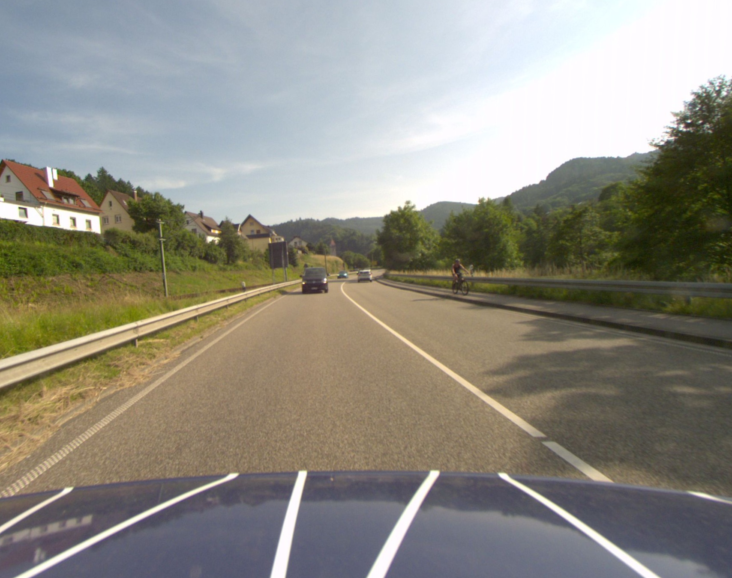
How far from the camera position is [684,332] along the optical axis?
29.9ft

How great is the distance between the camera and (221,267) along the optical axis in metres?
56.3

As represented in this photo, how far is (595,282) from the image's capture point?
13878mm

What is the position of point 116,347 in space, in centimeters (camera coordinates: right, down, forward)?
(-428, 100, 609)

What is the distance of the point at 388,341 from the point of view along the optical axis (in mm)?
9229

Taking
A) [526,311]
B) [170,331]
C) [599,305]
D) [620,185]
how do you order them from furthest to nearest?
1. [620,185]
2. [526,311]
3. [599,305]
4. [170,331]

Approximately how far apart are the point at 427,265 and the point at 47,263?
47624 mm

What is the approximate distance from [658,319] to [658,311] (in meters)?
0.45

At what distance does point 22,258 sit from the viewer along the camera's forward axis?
24.7 m

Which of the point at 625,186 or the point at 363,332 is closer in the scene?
the point at 363,332

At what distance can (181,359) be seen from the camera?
7.56m

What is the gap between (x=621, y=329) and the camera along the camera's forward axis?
32.1 ft

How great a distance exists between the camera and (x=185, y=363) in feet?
23.5

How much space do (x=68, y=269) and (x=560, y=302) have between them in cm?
3454

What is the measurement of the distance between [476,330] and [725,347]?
14.4ft

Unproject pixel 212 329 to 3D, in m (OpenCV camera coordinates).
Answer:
(-4.52, 1.20, 10.81)

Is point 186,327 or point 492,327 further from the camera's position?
point 492,327

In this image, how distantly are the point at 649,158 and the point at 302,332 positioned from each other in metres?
22.5

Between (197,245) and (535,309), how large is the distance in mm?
47775

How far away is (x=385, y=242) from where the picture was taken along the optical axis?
68.7 m

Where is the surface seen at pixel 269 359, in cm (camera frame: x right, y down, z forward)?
(-195, 139, 749)

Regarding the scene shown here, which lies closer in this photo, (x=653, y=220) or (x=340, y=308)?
(x=340, y=308)

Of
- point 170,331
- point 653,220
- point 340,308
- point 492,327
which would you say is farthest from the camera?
point 653,220
